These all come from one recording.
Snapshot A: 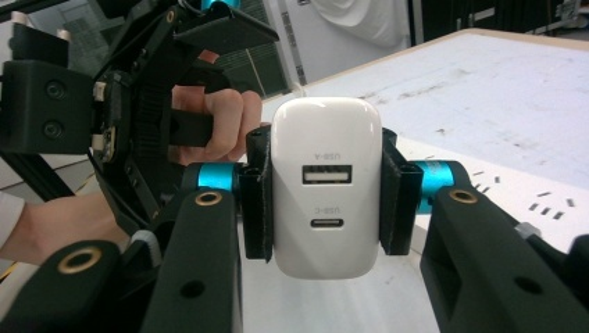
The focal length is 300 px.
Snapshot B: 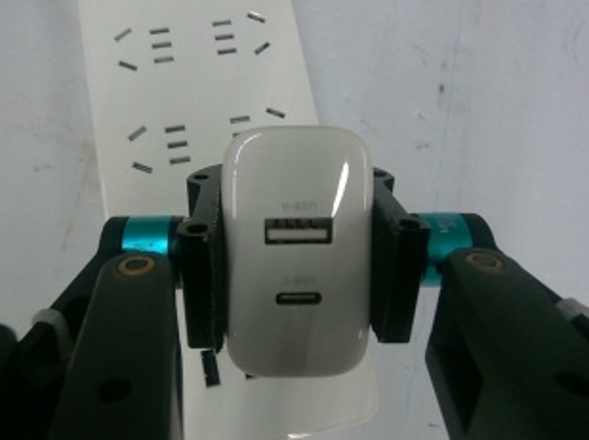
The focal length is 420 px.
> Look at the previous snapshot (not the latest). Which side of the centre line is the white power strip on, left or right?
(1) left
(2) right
2
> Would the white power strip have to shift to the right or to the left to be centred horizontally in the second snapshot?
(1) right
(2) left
1
